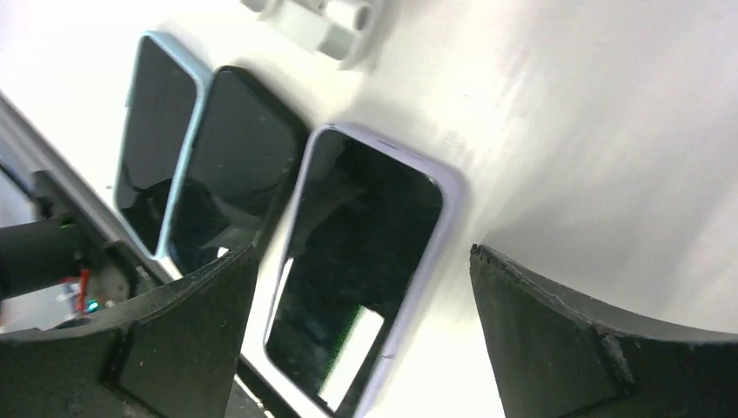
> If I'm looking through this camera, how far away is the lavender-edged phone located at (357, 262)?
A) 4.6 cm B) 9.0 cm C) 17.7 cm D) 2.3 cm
C
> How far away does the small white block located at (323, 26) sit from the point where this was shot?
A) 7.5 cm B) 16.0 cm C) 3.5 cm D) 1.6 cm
B
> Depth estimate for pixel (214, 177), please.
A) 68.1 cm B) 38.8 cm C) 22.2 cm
C
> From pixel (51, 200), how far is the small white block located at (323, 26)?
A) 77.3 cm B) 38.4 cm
B
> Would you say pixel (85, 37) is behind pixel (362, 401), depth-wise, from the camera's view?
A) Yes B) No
A
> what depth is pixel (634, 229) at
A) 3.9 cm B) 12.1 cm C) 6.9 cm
B
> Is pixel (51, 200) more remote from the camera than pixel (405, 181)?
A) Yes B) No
A
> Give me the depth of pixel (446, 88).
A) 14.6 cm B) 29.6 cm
A
